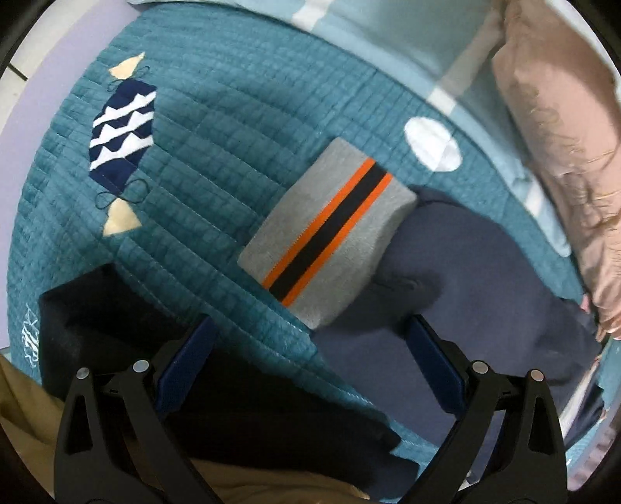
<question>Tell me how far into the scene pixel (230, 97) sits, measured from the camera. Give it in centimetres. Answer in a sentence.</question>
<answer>The camera is separated from pixel (230, 97) by 11.9 cm.</answer>
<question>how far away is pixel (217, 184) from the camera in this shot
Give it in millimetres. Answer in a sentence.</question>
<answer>In this image, the depth of pixel (217, 184) is roughly 120 mm.</answer>
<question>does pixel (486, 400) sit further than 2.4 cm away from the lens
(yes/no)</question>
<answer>yes</answer>
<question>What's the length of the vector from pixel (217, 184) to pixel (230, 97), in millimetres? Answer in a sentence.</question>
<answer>Measured point to point, pixel (217, 184) and pixel (230, 97) are 58 mm apart.</answer>
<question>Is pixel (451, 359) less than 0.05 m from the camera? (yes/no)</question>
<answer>no</answer>
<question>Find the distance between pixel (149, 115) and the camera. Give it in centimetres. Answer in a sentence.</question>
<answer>Measured from the camera, pixel (149, 115) is 11.9 cm away.</answer>
